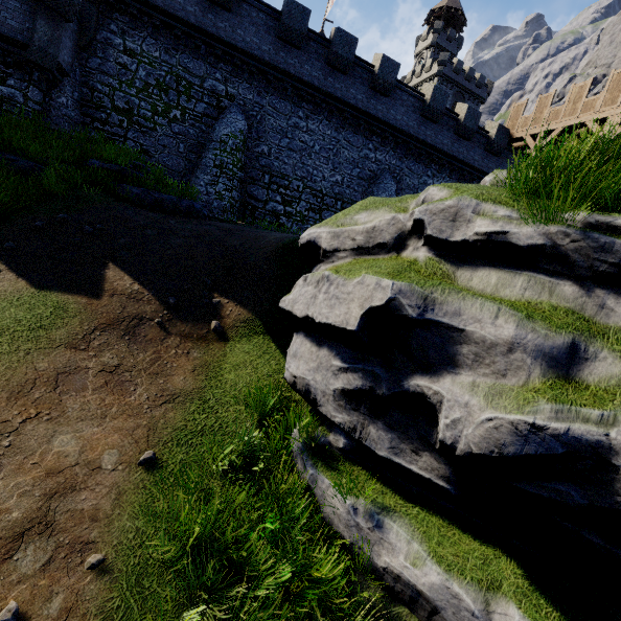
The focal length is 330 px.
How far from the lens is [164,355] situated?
7.62 m

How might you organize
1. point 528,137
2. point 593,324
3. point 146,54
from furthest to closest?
1. point 528,137
2. point 146,54
3. point 593,324

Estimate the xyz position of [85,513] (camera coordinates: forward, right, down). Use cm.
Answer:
(450, -303, 273)

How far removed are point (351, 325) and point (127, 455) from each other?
4180mm

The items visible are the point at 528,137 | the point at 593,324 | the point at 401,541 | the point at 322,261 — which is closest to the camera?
the point at 593,324

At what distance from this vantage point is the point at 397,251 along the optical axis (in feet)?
18.9

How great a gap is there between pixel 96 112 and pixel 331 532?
2023 cm

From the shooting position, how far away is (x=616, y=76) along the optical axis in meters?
18.3

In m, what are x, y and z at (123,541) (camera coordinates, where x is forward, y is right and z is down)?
(4.44, -2.47, 3.04)

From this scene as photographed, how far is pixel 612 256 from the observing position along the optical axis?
158 inches

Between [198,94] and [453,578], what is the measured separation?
69.6 ft

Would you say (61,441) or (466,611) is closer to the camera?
(466,611)

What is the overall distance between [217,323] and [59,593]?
5851 mm

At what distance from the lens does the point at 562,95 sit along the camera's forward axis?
247 feet

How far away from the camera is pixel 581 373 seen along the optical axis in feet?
12.6

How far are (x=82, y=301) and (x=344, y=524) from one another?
23.7 feet

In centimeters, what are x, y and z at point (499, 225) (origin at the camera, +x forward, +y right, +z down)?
(456, 255, -116)

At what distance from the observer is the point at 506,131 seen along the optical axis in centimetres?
2368

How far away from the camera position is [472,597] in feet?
13.7

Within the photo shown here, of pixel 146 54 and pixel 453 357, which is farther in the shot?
pixel 146 54

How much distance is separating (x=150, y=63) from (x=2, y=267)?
14399mm

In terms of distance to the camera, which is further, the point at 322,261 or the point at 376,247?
the point at 322,261

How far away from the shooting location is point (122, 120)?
16475 mm
